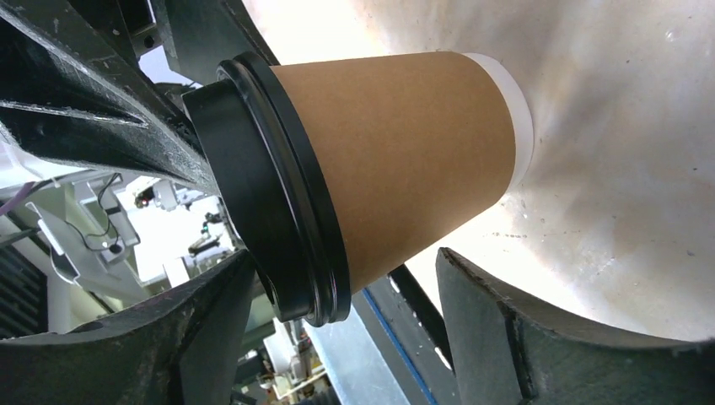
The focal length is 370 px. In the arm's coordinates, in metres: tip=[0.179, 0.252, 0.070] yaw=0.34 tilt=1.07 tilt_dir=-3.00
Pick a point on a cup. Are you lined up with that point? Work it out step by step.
Cup: at (405, 152)
Where the gripper would land if lowered straight down: (466, 206)
Gap right in the image ≈ 0.022 m (measured in the arm's xy plane; from this camera angle, the point appears left of the landing spot)
Gap up in the image ≈ 0.059 m
Image right, in the arm's axes = (cos(yaw), sin(yaw)) = (cos(0.34), sin(0.34)) = (0.943, 0.333)
Image up, in the arm's axes = (-sin(yaw), cos(yaw)) = (-0.333, 0.943)
Move = gap right * image right + gap up * image up = 0.022 * (0.943, 0.333) + 0.059 * (-0.333, 0.943) = (0.001, 0.063) m
Target = tip + move = (0.179, 0.252) + (0.001, 0.063) = (0.180, 0.315) m
Distance to move = sqrt(0.001^2 + 0.063^2) = 0.063 m
Lined up (within 0.02 m)? 0.063 >= 0.02, so no
